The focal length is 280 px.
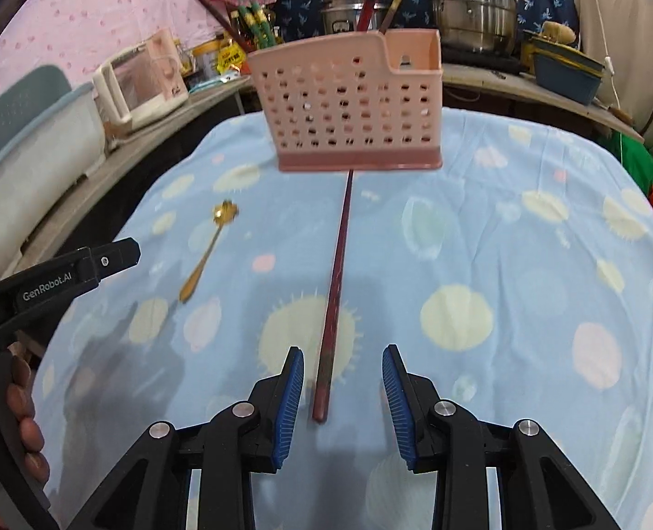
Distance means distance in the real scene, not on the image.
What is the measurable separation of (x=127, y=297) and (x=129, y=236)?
0.383 ft

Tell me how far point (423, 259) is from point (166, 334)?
0.20 metres

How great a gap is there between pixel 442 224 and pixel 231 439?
0.21m

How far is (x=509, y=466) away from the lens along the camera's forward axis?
0.05 metres

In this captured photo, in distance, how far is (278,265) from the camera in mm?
218

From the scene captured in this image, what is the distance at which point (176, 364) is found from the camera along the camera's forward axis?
174 mm

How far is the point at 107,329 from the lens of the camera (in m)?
0.21

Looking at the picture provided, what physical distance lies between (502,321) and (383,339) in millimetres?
77

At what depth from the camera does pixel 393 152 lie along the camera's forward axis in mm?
270

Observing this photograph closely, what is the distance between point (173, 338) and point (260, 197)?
0.550ft

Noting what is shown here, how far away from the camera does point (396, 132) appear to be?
253 millimetres

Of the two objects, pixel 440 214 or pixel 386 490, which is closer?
pixel 386 490

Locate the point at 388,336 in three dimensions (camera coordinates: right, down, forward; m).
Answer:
(0.037, 0.042, 0.162)

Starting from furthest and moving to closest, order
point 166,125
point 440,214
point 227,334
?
1. point 166,125
2. point 440,214
3. point 227,334

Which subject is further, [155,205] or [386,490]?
[155,205]

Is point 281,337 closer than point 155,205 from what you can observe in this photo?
Yes

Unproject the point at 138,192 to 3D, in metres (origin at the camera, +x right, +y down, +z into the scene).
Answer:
(-0.478, -0.191, 0.595)

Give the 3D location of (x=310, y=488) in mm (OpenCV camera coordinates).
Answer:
(-10, 112, 111)

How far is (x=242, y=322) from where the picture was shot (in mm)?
189

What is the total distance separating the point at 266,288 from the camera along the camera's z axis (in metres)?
0.20

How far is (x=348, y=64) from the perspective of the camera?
0.21m

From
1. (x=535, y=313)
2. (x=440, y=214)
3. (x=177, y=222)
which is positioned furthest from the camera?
(x=177, y=222)

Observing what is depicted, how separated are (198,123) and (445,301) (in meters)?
0.72
